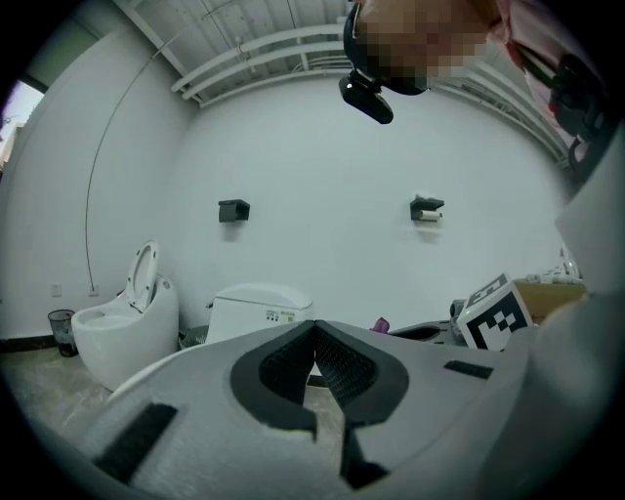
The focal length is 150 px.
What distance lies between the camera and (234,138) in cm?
98.6

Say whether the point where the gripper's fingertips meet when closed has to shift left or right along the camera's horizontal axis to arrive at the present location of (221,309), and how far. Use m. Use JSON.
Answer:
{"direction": "left", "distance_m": 0.359}

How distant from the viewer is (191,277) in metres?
0.926

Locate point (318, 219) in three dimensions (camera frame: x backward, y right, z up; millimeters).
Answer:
(-812, 39, 168)

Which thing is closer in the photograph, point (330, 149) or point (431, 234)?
point (431, 234)

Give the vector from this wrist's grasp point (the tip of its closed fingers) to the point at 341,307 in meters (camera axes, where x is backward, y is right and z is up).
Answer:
(-0.642, 0.151, -0.258)

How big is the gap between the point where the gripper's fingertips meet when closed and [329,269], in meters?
0.678

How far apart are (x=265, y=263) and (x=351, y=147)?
904 millimetres

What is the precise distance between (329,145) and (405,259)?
84.1 centimetres

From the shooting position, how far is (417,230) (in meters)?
0.723

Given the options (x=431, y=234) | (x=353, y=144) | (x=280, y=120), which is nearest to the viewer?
(x=431, y=234)

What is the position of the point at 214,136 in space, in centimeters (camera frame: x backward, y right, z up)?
(-104.2, -92.7, 107.9)

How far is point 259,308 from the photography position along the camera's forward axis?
0.489 meters

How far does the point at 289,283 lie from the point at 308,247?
0.229m

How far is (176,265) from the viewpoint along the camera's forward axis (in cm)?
96.7

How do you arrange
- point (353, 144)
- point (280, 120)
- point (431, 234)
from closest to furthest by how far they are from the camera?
point (431, 234) → point (353, 144) → point (280, 120)

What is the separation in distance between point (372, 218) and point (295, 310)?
2.030ft

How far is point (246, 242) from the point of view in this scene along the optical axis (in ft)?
2.860

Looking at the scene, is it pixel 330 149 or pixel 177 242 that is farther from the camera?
pixel 177 242

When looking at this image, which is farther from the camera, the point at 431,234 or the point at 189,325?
the point at 189,325

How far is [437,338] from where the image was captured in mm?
129

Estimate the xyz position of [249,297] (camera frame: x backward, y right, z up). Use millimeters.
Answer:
(-503, -229, -177)

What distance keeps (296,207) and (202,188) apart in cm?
84.1

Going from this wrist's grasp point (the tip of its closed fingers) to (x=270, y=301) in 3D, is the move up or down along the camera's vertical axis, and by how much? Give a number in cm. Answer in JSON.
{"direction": "down", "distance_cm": 12.9}

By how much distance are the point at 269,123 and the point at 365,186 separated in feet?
3.062

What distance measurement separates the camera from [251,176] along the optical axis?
35.85 inches

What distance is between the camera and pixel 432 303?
676mm
